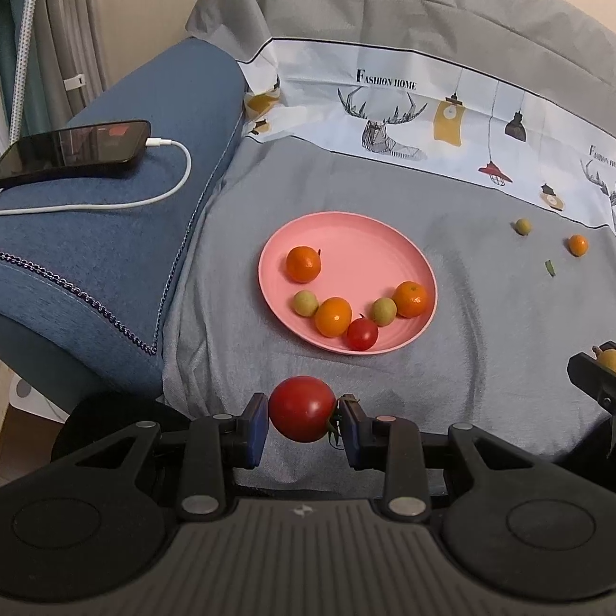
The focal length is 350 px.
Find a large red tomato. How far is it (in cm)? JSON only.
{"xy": [302, 409], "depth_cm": 13.7}
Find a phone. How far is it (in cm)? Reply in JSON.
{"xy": [71, 153], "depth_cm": 23.8}
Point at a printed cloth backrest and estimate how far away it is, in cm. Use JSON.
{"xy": [457, 123], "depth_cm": 61.8}
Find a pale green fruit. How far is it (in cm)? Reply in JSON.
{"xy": [524, 226], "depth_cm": 48.9}
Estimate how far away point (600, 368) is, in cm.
13.5
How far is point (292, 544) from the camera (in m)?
0.05
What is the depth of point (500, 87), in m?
0.55
